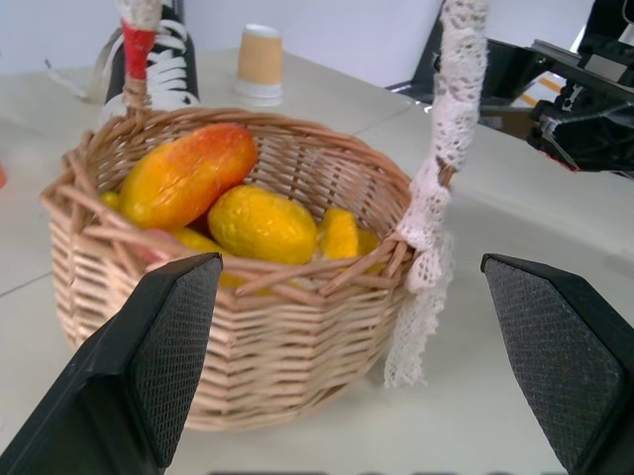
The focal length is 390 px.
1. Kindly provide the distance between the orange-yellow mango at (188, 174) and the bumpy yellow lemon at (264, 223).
The distance is about 5.1 cm.
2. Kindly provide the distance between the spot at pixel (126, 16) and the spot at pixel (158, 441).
The distance is about 21.0 cm.
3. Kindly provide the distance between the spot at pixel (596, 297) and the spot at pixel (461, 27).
The distance is about 10.4 cm.
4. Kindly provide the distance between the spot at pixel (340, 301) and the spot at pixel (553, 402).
The distance is about 9.0 cm.
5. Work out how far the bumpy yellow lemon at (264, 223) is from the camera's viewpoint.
Estimated at 23.2 cm.
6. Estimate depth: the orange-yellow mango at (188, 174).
Approximately 22.5 cm.
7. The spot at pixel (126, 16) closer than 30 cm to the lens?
yes
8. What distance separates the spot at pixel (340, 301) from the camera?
I'd estimate 15.5 cm.
